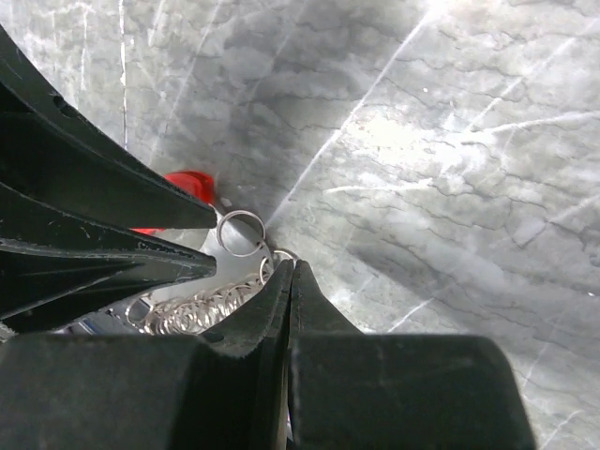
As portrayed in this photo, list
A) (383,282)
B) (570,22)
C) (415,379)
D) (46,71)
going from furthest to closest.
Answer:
1. (46,71)
2. (383,282)
3. (570,22)
4. (415,379)

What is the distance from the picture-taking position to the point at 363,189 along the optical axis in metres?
0.151

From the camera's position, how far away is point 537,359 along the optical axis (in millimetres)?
137

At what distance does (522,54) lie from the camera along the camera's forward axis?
0.347 feet

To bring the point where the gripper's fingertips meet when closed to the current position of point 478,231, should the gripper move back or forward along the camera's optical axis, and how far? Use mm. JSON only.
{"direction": "back", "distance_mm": 18}

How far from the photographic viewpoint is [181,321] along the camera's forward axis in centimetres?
27.0

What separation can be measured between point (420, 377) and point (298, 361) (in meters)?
0.011

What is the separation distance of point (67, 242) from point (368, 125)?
0.110 m

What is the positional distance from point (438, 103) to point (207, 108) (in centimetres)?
11.0

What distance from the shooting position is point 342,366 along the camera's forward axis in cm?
3.2

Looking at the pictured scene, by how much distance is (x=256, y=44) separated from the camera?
15.2 centimetres

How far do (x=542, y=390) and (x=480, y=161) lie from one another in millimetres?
93

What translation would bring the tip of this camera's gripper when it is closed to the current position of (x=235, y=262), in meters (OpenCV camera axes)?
(-0.035, 0.004, 0.062)

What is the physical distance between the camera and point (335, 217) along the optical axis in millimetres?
163

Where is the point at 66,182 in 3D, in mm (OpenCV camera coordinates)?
(-95, -16, 145)

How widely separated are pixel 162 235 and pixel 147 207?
72 millimetres

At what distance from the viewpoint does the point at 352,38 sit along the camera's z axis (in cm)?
13.0

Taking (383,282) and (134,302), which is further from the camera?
(134,302)

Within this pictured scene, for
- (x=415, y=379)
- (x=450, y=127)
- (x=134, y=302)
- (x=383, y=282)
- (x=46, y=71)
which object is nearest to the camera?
(x=415, y=379)

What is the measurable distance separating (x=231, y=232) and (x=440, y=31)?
0.134 metres

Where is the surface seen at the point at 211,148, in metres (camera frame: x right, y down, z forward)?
(-0.049, -0.038, 0.189)

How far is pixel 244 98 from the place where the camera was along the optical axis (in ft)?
0.544

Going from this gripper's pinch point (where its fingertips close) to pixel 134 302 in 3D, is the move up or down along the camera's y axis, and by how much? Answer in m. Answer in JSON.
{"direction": "down", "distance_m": 0.048}

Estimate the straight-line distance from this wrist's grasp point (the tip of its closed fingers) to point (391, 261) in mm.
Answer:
42

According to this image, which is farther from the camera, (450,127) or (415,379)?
(450,127)

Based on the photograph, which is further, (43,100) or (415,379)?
(43,100)

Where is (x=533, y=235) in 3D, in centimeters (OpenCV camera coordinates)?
(7.6, 0.4, 12.2)
